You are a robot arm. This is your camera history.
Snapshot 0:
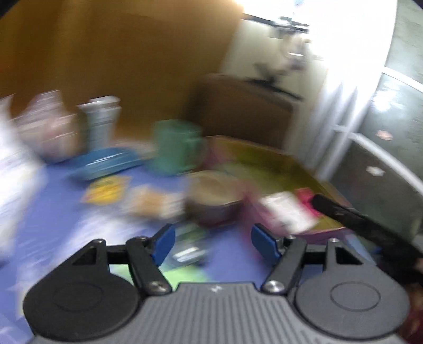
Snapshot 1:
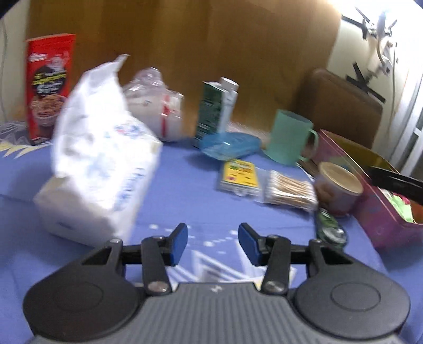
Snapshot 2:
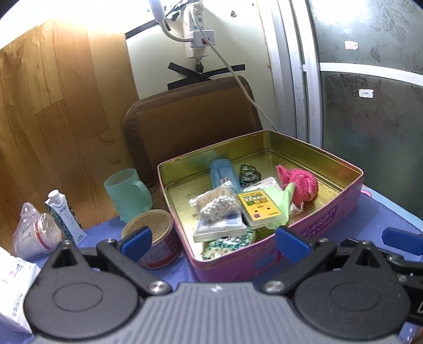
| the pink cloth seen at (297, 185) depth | 12.1 inches |
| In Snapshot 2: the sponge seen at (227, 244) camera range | 10.1 inches |
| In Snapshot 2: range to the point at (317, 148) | 14.0 inches |
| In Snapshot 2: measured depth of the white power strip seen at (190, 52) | 15.3 inches |
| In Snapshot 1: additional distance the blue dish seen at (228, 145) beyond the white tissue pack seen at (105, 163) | 6.3 inches |
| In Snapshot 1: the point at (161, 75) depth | 13.9 inches |
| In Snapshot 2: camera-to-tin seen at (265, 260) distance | 8.5 inches |
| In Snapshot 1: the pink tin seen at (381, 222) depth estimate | 8.5 inches |
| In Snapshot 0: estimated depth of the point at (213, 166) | 15.8 inches |
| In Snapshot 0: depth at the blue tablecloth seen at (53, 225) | 7.2 inches |
